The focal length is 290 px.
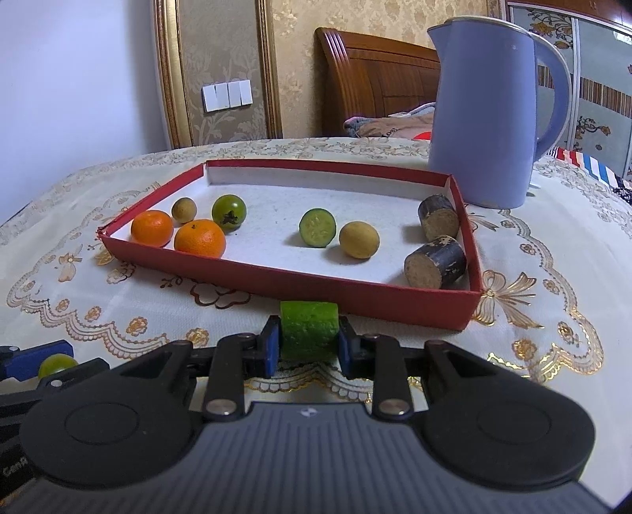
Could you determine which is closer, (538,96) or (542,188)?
(538,96)

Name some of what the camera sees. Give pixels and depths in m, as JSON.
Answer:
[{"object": "green cucumber chunk", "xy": [310, 330], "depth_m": 0.127}, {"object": "red cardboard tray", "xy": [355, 295], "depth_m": 0.171}]

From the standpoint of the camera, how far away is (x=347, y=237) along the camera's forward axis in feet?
0.734

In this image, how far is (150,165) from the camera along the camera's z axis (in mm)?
536

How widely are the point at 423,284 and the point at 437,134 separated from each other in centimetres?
24.4

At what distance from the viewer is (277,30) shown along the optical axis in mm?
883

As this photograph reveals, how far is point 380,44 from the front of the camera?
1110 millimetres

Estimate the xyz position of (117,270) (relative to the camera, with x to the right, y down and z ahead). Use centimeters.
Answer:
(-18.4, 1.8, 24.1)

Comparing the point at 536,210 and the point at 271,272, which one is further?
the point at 536,210

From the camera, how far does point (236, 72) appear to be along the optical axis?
33.56 inches

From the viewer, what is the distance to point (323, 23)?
97.1 centimetres

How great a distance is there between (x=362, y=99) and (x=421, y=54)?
615 mm

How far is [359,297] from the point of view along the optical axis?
172mm

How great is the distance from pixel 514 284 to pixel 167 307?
272mm

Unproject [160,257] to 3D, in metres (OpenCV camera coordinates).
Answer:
(-0.119, 0.005, 0.217)

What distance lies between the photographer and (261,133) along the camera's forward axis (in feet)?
3.329

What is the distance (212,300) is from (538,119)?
0.427 metres
